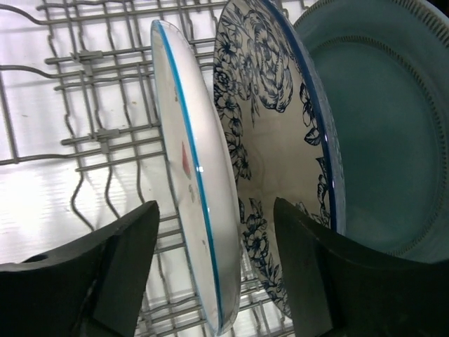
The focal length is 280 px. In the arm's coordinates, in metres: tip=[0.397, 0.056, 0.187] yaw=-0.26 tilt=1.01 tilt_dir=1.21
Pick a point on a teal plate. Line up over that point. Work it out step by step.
Teal plate: at (379, 126)
Spot straight below the gripper: (216, 206)
Gap right in the picture ~ 0.109 m
Gap up in the picture ~ 0.051 m
Picture right, in the arm's axes = (cos(yaw), sin(yaw)) = (cos(-0.26), sin(-0.26)) = (0.966, -0.257)
Picture up, in the arm's axes = (-sin(yaw), cos(yaw)) = (0.257, 0.966)
Move = gap right * picture right + gap up * picture up = 0.109 * (0.966, -0.257) + 0.051 * (0.257, 0.966) = (0.118, 0.021) m
Goal = tip + move = (0.397, 0.056) + (0.118, 0.021) = (0.515, 0.077) m
Distance to move = sqrt(0.118**2 + 0.021**2) = 0.120 m
Lined up to begin with (within 0.02 m)? 0.120 >= 0.02, so no
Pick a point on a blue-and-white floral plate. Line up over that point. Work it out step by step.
Blue-and-white floral plate: at (274, 140)
Spot straight below the gripper: (216, 206)
Gap right in the picture ~ 0.043 m
Gap up in the picture ~ 0.042 m
Picture right, in the arm's axes = (cos(yaw), sin(yaw)) = (cos(-0.26), sin(-0.26)) = (0.966, -0.257)
Picture up, in the arm's axes = (-sin(yaw), cos(yaw)) = (0.257, 0.966)
Move = gap right * picture right + gap up * picture up = 0.043 * (0.966, -0.257) + 0.042 * (0.257, 0.966) = (0.052, 0.030) m
Goal = tip + move = (0.397, 0.056) + (0.052, 0.030) = (0.449, 0.086) m
Distance to move = sqrt(0.052**2 + 0.030**2) = 0.060 m
Lined up to begin with (within 0.02 m)? 0.060 >= 0.02, so no
